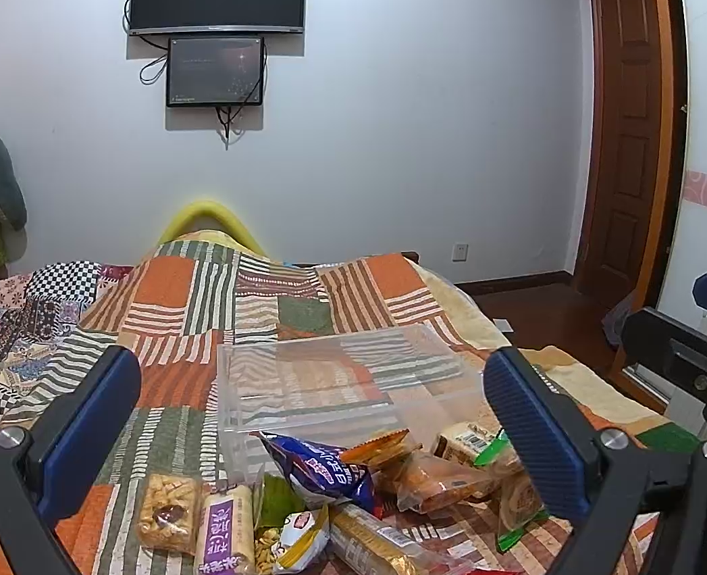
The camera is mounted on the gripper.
Nearer to camera: the wooden door at (x=628, y=126), or the blue bag at (x=324, y=470)? The blue bag.
am i right that the point at (x=27, y=136) is further from camera than the point at (x=582, y=295)
Reply YES or NO. NO.
What is the depth value of the patchwork bedspread at (x=206, y=294), in meters? ~0.84m.
Give an estimate of the distance between the blue bag at (x=324, y=470) and the point at (x=631, y=248). (Unit: meters) ~2.27m.
Which is the more distant of the purple bar at (x=224, y=538) and the point at (x=588, y=84)? The point at (x=588, y=84).
Is the point at (x=491, y=314) more in the foreground than the point at (x=369, y=403)? Reply YES or NO. NO.
Please give distance of the point at (x=491, y=314) from the purple bar at (x=224, y=538). (Unit: meters) ~1.99m.
